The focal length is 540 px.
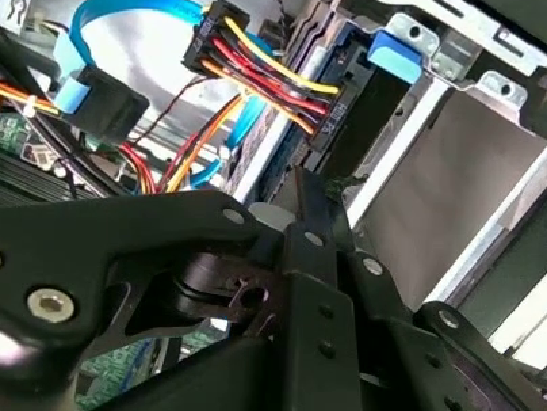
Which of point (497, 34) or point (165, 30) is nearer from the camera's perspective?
point (497, 34)

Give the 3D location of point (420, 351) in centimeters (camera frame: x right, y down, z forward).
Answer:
(2.6, 2.6, 9.4)

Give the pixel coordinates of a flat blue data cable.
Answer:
[138, 0]

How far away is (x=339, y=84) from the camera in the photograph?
0.173m

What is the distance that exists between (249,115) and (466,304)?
0.131m

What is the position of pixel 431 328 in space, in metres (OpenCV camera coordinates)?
(0.034, 0.027, 0.114)

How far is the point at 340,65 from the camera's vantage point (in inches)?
7.04

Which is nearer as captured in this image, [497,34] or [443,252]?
[497,34]

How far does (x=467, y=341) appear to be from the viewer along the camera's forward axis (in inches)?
4.45

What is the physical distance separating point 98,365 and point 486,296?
0.305 metres

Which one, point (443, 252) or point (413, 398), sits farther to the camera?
point (443, 252)

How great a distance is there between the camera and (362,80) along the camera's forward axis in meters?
0.177

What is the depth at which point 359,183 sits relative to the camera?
0.614ft

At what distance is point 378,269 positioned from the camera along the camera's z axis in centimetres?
12.8

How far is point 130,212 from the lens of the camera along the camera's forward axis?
0.097 m

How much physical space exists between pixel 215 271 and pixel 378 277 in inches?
1.55

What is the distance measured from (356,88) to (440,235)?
112mm

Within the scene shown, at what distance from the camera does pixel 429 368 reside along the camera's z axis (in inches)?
3.54
